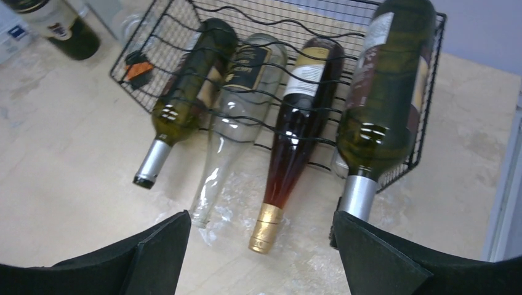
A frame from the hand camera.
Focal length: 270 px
(1) Which side of the gold cap at (271, 213) is the inner side, facing the green wine bottle at (379, 120), in the image, right or left?
Solution: right
(2) If a robot sorting these two by position mixed up its rule and ordered them left-to-right instead of right-to-left, which comes first, the green wine bottle at (379, 120) or the gold cap at (271, 213)?
Solution: the gold cap
